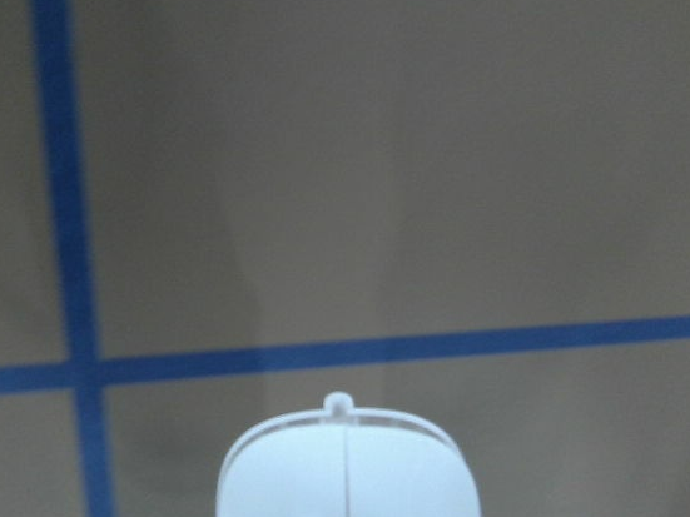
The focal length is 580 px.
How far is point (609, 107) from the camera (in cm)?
19.0
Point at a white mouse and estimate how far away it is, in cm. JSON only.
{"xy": [343, 497], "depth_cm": 13.8}
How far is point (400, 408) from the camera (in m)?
0.22
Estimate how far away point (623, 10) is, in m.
0.18
